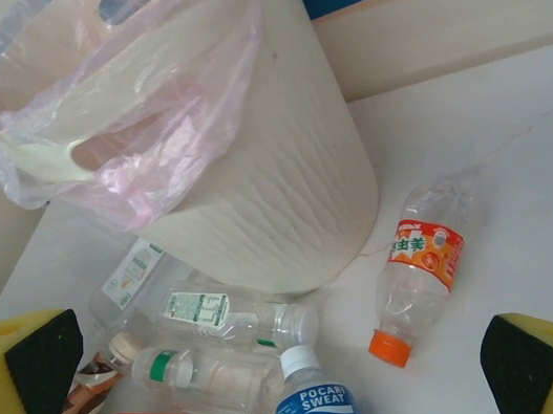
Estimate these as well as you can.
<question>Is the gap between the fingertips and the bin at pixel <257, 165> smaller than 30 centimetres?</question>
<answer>yes</answer>
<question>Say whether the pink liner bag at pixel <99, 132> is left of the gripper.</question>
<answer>yes</answer>
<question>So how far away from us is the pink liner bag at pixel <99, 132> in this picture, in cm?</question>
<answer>about 21.8 centimetres</answer>
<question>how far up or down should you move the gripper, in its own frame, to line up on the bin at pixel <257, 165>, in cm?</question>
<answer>4.1 centimetres down</answer>
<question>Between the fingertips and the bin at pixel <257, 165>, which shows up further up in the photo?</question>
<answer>the bin at pixel <257, 165></answer>
